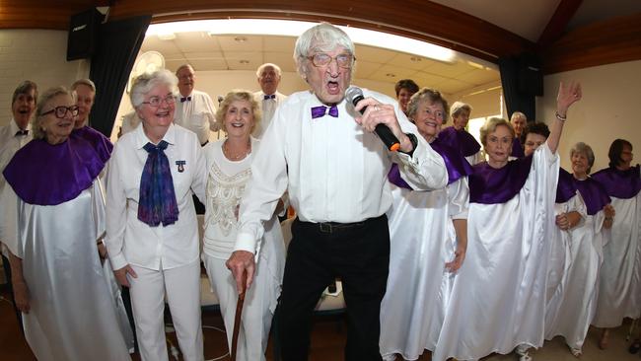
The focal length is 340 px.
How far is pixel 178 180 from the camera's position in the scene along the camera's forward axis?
184cm

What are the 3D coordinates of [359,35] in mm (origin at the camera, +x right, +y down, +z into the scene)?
(553, -2066, 4797)

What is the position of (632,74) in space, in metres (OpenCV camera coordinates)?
(4.68, -1.59, 5.06)

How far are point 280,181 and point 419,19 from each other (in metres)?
4.47

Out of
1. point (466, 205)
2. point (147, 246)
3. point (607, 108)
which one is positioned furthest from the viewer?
point (607, 108)

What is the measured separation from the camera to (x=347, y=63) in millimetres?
1346

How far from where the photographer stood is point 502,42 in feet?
19.0

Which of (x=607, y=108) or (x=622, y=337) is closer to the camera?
(x=622, y=337)

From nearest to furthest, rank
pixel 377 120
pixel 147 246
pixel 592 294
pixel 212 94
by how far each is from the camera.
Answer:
pixel 377 120 → pixel 147 246 → pixel 592 294 → pixel 212 94

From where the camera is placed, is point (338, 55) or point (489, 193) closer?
point (338, 55)

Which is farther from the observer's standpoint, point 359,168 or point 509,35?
point 509,35

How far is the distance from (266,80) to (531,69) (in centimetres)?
479

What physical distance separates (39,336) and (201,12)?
382 cm

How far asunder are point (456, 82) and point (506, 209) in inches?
296

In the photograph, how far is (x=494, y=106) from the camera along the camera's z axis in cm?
920

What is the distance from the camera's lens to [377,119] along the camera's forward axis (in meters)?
1.11

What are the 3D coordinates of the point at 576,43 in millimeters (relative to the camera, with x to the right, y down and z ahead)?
(4247, -2267, 5605)

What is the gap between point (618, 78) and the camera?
522cm

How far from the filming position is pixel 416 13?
16.0 ft

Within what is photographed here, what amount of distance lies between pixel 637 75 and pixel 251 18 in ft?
18.5

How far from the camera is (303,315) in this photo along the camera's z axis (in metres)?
1.53

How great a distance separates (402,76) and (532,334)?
7.11 metres

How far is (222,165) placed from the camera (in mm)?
1986
